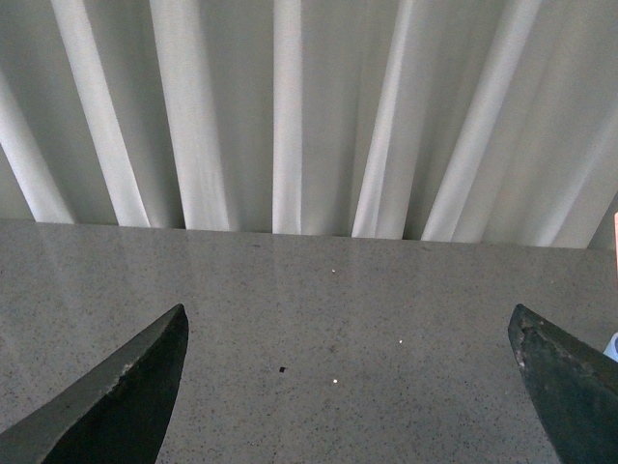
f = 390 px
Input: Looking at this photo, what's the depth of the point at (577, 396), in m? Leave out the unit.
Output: 0.076
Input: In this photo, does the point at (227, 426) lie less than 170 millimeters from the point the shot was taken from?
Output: No.
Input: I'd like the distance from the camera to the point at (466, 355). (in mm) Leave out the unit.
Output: 447
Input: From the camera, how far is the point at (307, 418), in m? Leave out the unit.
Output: 0.374
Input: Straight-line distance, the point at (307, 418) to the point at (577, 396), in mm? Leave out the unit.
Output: 335
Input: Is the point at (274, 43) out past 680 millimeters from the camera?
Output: No.
